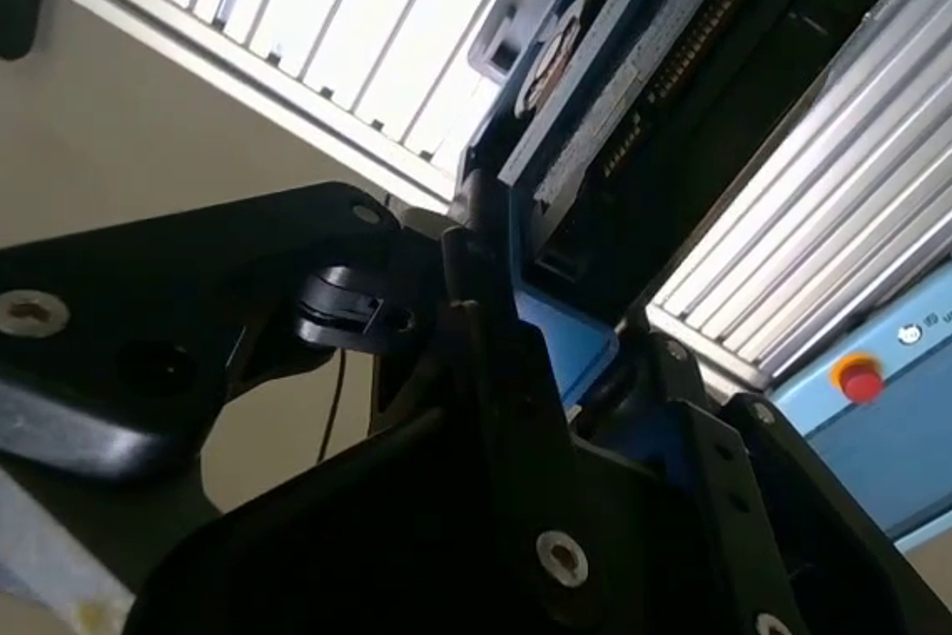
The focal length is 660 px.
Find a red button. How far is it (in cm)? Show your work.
Pixel: (860, 381)
Endpoints: (839, 381), (882, 381)
Size in the image = 882 - 839 = 43 px
True size ~ 3.1 cm
Distance from the camera = focal length * true size / size in the image = 660 * 3.1 / 43 = 47.6 cm
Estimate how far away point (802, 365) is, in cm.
55.0
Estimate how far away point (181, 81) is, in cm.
121.4
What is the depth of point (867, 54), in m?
0.43
